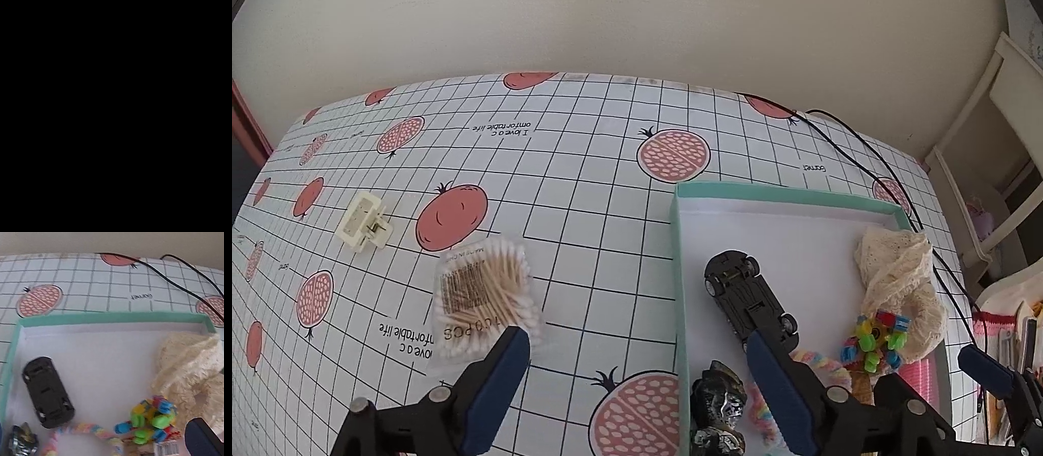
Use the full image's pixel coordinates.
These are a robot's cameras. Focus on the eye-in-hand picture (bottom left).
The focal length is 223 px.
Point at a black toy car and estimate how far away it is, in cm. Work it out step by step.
Position in the image: (48, 396)
Opposite edges: (31, 401), (64, 386)
Apparent size = √((64 - 31)² + (401 - 386)²) = 36 px
True size ≈ 3.5 cm
Distance = focal length × true size / apparent size = 223 × 3.5 / 36 = 21.7 cm
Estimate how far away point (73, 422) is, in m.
0.21
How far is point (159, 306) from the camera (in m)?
0.29
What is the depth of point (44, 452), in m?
0.18
